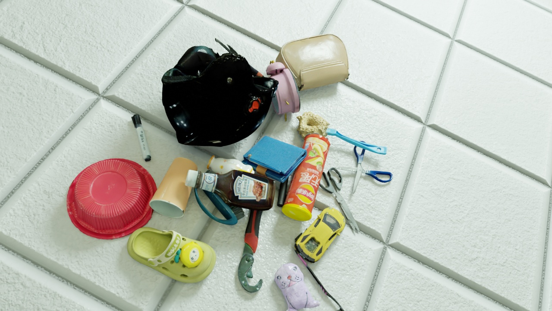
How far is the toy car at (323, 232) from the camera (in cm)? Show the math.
Edges: (300, 255), (342, 214)
Real span parallel to the image plane ≈ 13.6 cm
Span in pixels = √((342 - 300)² + (255 - 214)²) = 59 px
Focal length ≈ 400 px
Distance from the camera = focal length · real span / span in pixels = 400 · 13.6 / 59 = 92.2 cm
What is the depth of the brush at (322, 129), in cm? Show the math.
Edges: (297, 128), (387, 147)
Real span parallel to the image plane ≈ 24.2 cm
Span in pixels = √((387 - 297)² + (147 - 128)²) = 92 px
Distance from the camera = focal length · real span / span in pixels = 400 · 24.2 / 92 = 105.2 cm
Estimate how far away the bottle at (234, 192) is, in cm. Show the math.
Edges: (186, 178), (274, 196)
Real span parallel to the image plane ≈ 19.7 cm
Span in pixels = √((274 - 186)² + (196 - 178)²) = 90 px
Distance from the camera = focal length · real span / span in pixels = 400 · 19.7 / 90 = 87.6 cm
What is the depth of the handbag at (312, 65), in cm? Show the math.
Edges: (275, 61), (344, 45)
Real span parallel to the image plane ≈ 20.2 cm
Span in pixels = √((344 - 275)² + (61 - 45)²) = 71 px
Distance from the camera = focal length · real span / span in pixels = 400 · 20.2 / 71 = 113.8 cm
